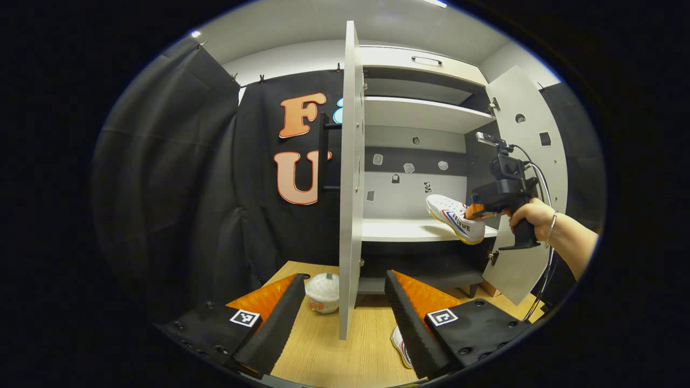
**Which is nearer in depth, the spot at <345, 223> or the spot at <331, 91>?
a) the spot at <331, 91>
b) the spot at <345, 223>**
b

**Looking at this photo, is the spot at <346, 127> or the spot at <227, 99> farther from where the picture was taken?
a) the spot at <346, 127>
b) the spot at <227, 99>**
b

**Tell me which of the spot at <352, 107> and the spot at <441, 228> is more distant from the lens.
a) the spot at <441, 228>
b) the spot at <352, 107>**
a

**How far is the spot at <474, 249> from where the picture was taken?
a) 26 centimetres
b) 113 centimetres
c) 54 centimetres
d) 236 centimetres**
c

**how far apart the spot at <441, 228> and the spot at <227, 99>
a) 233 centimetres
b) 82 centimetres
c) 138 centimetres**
c

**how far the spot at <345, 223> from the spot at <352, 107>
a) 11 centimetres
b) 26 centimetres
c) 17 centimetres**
c

